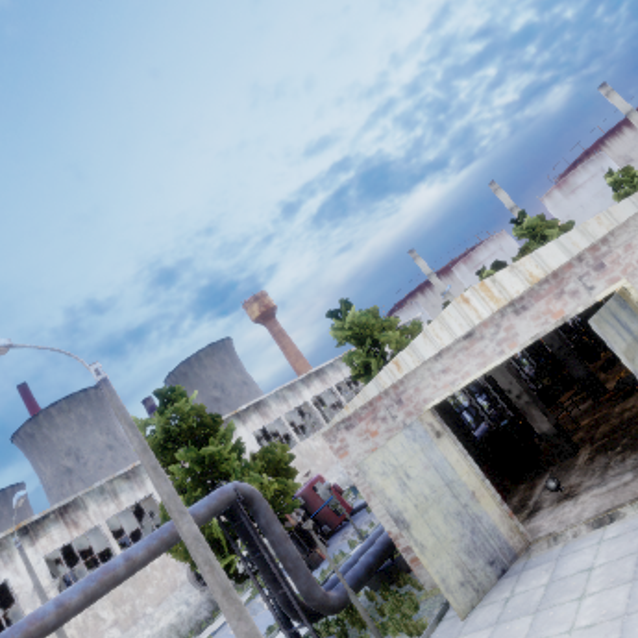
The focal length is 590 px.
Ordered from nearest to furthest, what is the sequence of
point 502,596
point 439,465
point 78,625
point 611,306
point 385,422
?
point 611,306
point 502,596
point 439,465
point 385,422
point 78,625

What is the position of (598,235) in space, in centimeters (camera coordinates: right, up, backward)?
(566, 177, -1301)

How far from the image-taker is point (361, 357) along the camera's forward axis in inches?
1214

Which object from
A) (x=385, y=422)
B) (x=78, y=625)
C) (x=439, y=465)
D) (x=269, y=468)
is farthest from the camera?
(x=78, y=625)

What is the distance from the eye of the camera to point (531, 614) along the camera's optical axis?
12.7 m

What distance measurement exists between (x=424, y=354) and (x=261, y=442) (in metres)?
58.0

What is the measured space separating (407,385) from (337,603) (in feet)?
21.5

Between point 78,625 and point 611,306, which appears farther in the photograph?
point 78,625

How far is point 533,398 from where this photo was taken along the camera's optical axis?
67.7 ft

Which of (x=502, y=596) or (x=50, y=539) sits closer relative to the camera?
(x=502, y=596)

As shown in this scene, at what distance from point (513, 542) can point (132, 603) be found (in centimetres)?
2518

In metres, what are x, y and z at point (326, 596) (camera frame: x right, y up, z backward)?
(0.06, -7.68, -17.41)

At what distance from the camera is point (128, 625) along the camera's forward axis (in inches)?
1266

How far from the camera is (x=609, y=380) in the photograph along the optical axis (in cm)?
2741

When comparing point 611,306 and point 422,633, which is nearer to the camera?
point 611,306

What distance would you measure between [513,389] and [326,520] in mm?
19234

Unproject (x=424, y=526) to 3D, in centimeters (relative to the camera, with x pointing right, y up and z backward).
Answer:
(231, -475, -1465)

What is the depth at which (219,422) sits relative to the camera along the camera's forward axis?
19.9 metres

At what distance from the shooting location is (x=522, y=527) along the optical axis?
15.9 metres

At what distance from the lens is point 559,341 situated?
25.5m

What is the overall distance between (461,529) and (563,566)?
7.16 feet

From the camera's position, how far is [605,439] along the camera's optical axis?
19.9 m

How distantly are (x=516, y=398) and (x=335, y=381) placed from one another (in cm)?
3608
